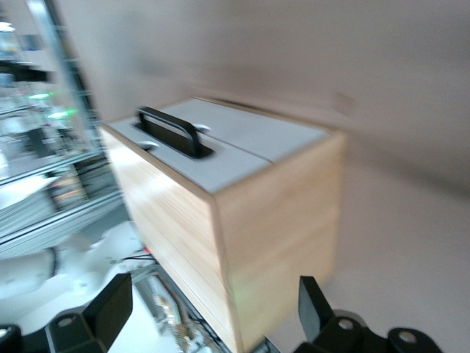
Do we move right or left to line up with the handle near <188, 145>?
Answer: Left
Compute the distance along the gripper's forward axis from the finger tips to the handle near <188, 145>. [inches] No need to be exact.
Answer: 7 in
